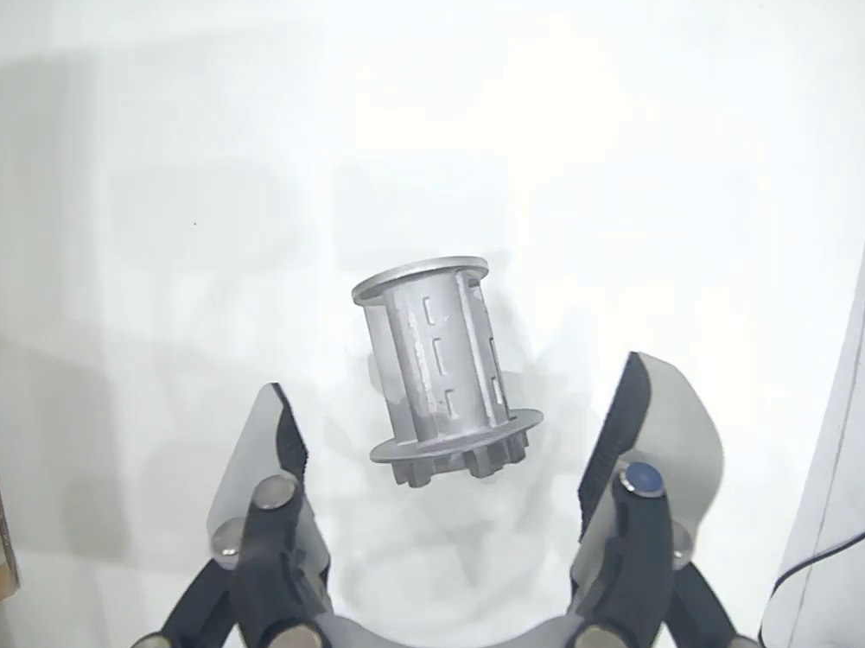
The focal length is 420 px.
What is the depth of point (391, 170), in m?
0.155
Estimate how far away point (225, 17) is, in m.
0.149
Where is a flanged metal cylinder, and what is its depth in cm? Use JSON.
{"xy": [451, 417], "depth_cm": 12.0}
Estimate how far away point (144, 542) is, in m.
0.195
